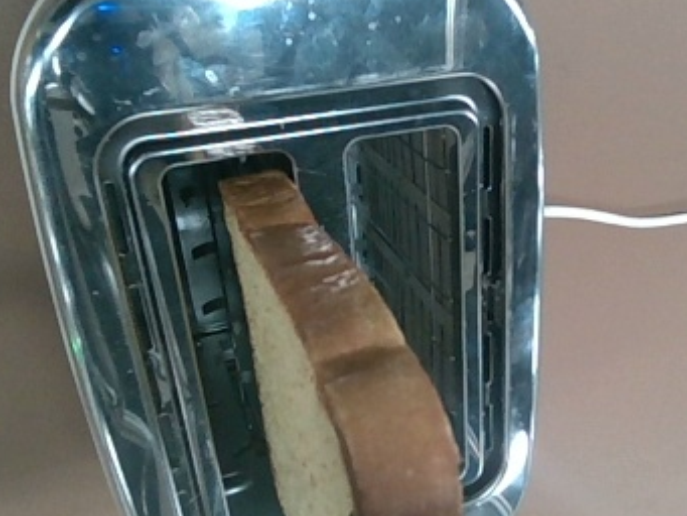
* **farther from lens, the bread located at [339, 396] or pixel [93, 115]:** Pixel [93, 115].
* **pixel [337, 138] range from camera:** 23.0 cm.
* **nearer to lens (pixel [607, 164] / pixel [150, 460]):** Pixel [150, 460].
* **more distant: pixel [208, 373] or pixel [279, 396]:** Pixel [208, 373].
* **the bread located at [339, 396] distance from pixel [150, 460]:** 13.9 cm.
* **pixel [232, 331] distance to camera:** 25.0 cm.
